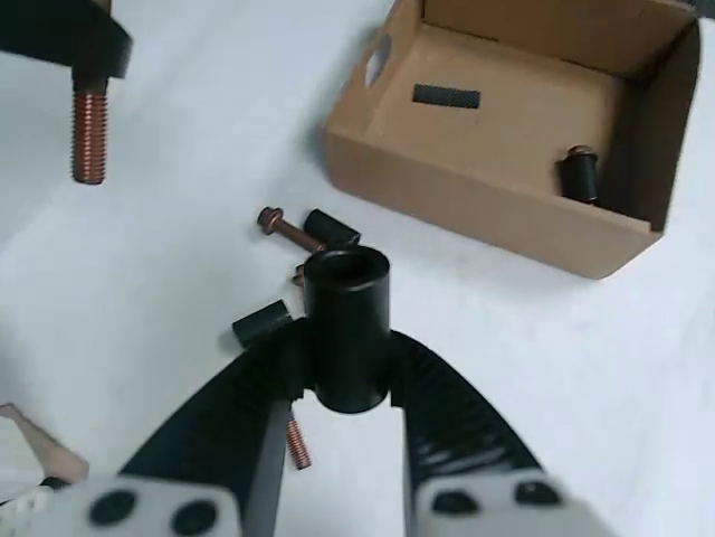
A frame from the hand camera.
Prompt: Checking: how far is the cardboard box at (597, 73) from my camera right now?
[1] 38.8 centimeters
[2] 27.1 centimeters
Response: [1] 38.8 centimeters

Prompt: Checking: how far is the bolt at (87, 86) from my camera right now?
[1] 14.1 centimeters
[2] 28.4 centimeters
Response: [1] 14.1 centimeters

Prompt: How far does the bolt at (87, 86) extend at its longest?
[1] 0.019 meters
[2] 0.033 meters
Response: [2] 0.033 meters

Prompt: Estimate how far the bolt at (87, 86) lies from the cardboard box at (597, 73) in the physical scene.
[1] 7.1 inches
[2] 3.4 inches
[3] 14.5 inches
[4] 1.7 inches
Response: [3] 14.5 inches

